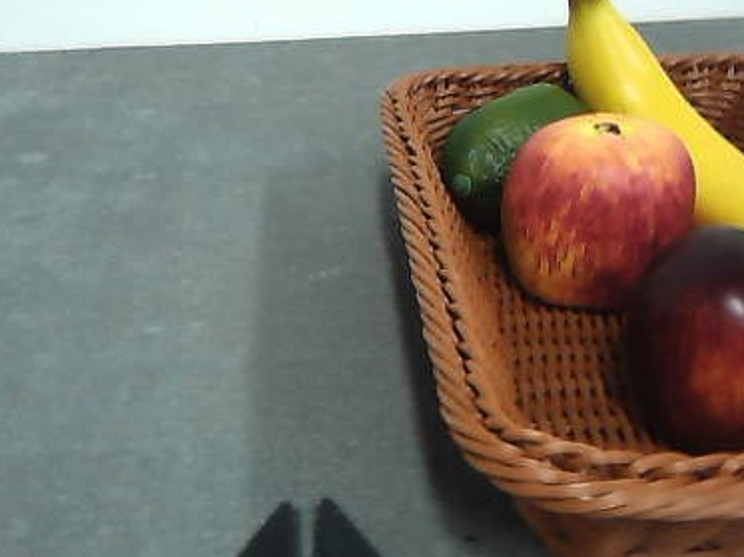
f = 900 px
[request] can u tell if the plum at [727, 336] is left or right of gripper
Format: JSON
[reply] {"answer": "right"}
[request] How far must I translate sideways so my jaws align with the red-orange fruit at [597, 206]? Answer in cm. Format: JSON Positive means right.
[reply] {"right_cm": 10.2}
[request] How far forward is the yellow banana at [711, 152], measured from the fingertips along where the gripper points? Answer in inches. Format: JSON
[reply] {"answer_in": 10.4}
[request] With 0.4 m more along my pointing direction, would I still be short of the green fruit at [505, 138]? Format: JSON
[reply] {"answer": false}
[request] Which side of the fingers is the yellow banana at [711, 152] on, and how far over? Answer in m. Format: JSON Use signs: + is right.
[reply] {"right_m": 0.163}
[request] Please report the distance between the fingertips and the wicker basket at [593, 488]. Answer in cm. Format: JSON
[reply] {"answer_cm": 10.9}
